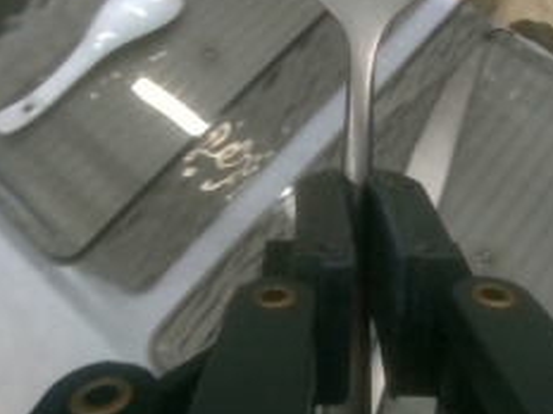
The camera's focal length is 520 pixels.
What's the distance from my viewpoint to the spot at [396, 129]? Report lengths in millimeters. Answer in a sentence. In this image, the depth of the spot at [396, 129] is roughly 268 mm.
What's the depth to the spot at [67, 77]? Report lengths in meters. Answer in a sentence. The spot at [67, 77] appears at a camera distance of 0.307 m.
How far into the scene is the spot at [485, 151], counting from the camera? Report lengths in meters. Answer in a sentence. Along the camera's viewing axis, the spot at [485, 151] is 0.275 m out.
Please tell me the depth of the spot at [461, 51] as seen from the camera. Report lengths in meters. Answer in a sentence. From the lens, the spot at [461, 51] is about 0.267 m away.
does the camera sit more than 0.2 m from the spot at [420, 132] Yes.
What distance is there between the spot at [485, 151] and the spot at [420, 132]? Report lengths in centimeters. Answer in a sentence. The vector from the spot at [485, 151] to the spot at [420, 132] has a length of 3.6 cm.
